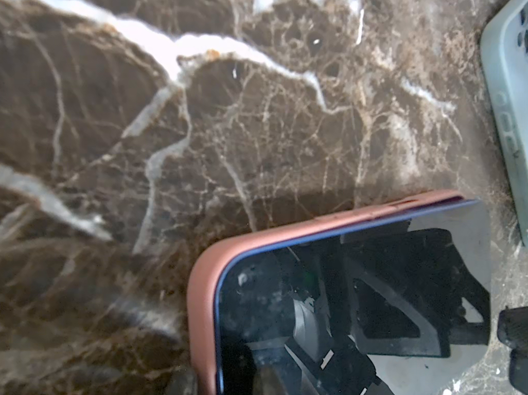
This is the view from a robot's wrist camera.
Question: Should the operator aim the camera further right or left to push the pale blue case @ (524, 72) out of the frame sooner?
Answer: left

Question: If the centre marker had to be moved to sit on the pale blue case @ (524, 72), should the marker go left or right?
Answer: right

